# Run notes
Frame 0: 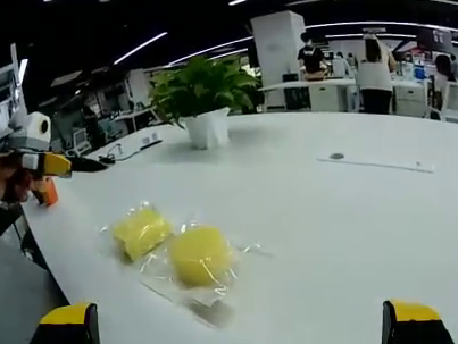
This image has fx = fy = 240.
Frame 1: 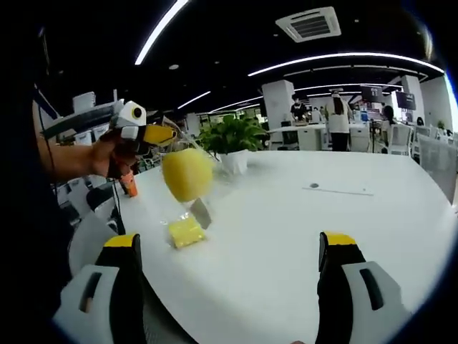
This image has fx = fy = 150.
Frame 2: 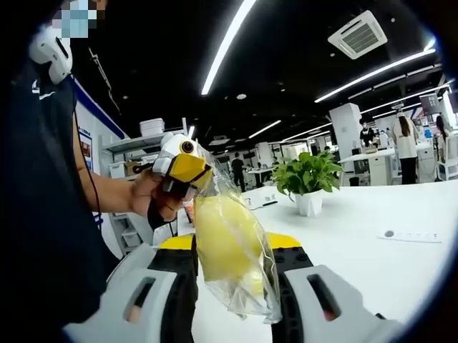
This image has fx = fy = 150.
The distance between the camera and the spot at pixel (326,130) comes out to 496 centimetres.
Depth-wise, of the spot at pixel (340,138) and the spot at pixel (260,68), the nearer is the spot at pixel (260,68).
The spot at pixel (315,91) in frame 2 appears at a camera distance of 330 centimetres.
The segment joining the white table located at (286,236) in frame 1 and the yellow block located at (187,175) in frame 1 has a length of 28 centimetres.
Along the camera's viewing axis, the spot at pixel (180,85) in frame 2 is 257 centimetres out.
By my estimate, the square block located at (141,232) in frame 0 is 37 centimetres from the camera.
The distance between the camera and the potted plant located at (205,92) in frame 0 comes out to 73 centimetres.
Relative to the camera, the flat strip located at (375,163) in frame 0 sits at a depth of 48 centimetres.
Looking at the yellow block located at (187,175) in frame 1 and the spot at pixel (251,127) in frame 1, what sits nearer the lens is the yellow block located at (187,175) in frame 1.
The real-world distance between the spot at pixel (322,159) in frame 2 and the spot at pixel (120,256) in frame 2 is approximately 274 centimetres.
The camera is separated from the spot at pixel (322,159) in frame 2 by 62 centimetres.
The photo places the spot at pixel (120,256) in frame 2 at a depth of 158 centimetres.
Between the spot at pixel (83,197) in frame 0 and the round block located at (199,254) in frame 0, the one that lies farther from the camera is the spot at pixel (83,197) in frame 0.
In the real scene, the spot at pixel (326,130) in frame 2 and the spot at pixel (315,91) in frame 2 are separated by 228 centimetres, point to point.
